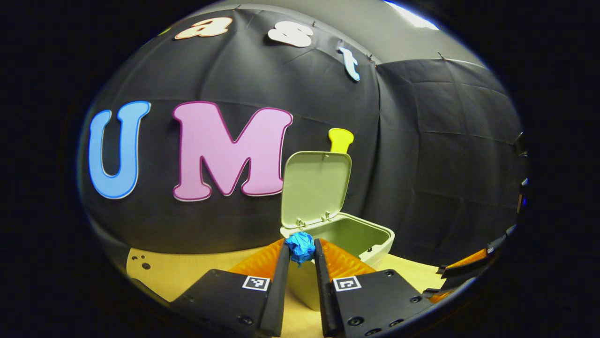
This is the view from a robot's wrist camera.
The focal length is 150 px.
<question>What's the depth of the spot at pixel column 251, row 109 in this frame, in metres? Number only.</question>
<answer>0.39</answer>
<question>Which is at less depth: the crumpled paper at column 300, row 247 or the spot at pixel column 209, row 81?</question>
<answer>crumpled paper at column 300, row 247</answer>
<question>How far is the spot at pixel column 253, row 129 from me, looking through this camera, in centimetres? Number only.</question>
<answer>40</answer>
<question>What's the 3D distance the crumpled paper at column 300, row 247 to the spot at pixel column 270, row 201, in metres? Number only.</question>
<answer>0.39</answer>
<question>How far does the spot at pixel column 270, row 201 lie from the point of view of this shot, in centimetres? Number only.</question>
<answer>49</answer>
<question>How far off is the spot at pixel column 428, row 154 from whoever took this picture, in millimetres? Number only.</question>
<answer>617</answer>
